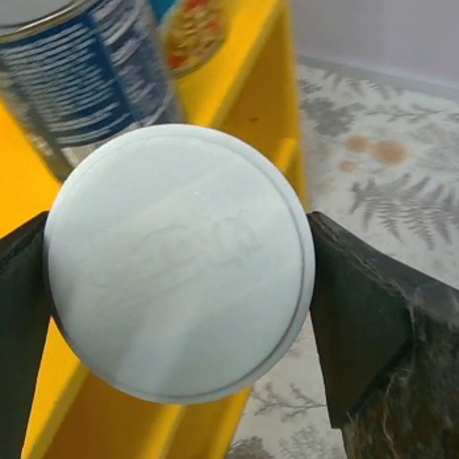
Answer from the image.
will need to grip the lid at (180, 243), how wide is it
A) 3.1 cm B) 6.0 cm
B
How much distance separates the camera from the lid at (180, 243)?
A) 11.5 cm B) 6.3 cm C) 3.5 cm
A
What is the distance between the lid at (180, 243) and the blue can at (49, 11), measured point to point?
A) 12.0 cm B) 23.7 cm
A
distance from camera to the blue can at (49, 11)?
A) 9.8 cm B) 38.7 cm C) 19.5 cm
C
